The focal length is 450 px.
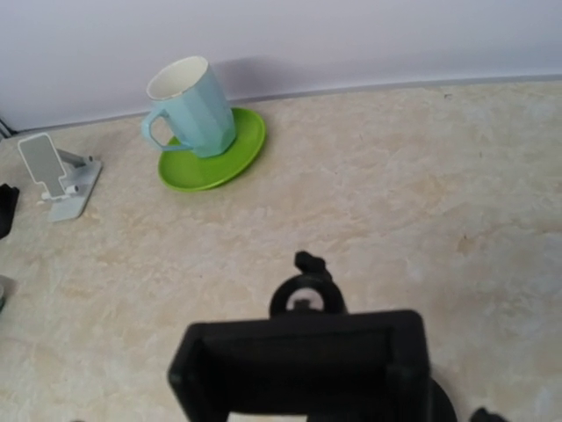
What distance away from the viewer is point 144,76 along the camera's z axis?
2.280ft

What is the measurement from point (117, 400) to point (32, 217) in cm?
38.0

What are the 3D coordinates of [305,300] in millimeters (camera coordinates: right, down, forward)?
(10, 31, 156)

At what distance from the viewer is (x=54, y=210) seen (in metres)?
0.625

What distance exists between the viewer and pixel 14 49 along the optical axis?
0.719 m

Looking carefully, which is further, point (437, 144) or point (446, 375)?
point (437, 144)

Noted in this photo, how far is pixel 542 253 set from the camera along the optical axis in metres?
0.351

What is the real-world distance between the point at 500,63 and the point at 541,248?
0.272 m

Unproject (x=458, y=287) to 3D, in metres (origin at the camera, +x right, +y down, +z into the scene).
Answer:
(0.154, 0.065, 0.360)

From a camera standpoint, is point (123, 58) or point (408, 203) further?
point (123, 58)

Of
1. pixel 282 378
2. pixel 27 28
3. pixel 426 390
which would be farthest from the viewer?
pixel 27 28

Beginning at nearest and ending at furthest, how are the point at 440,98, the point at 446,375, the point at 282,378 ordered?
1. the point at 282,378
2. the point at 446,375
3. the point at 440,98

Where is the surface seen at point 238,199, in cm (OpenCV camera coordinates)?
(-4.4, -1.4, 51.6)

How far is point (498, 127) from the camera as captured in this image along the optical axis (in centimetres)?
45.5

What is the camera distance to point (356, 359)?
0.125 m

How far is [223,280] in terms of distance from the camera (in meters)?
0.448

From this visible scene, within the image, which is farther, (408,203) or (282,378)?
(408,203)

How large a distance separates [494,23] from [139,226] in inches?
19.53

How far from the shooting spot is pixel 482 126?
46.4 centimetres

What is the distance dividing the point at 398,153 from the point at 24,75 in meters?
0.708

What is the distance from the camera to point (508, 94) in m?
0.480

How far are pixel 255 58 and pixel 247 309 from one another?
36.5cm

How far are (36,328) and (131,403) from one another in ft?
0.617
